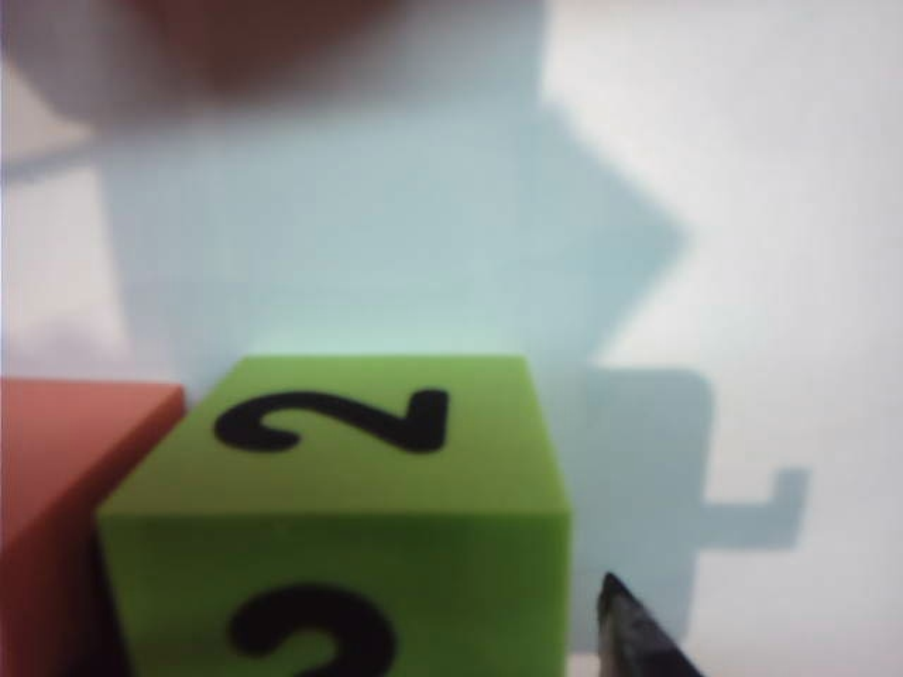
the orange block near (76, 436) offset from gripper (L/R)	4.5 centimeters to the left
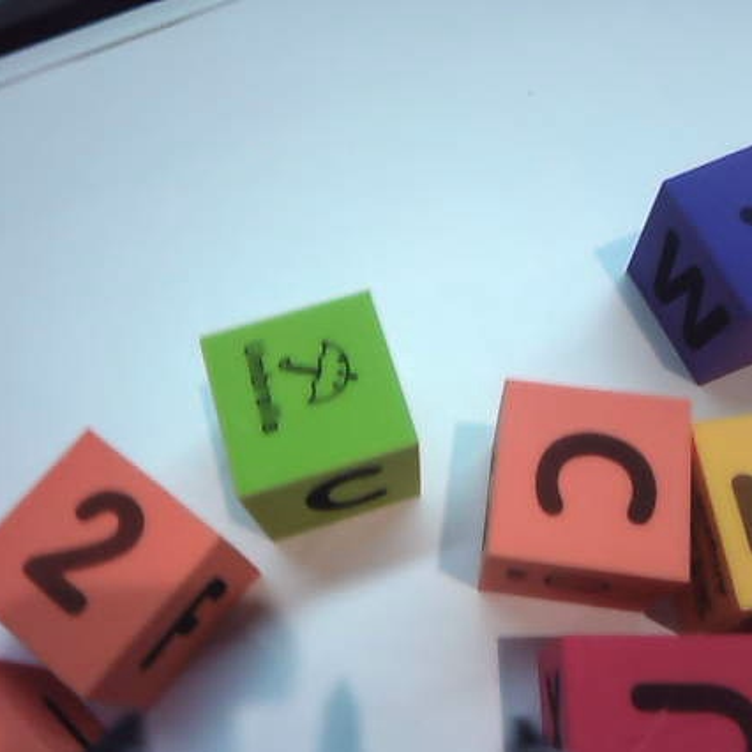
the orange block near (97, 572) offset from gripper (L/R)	7.0 centimeters to the left
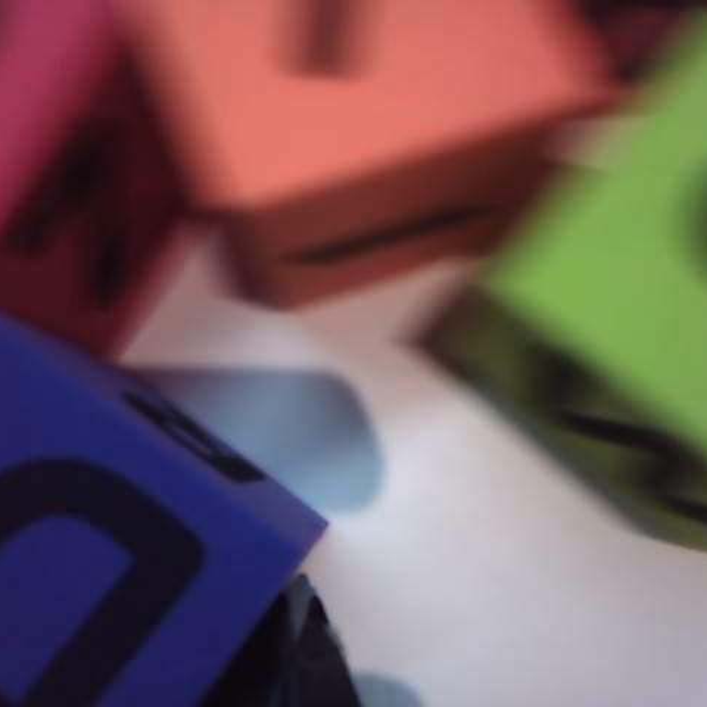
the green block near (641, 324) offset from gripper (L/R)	4.1 centimeters to the right
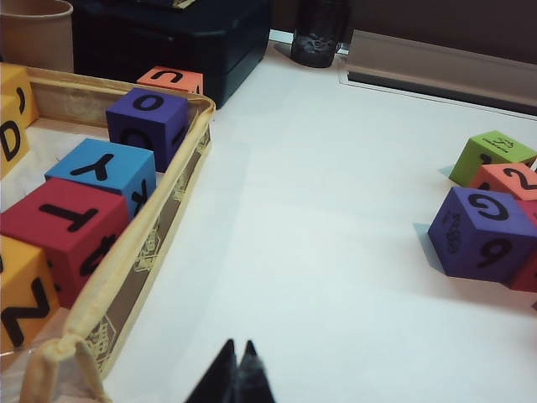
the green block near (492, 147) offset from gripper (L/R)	21.9 centimeters to the right
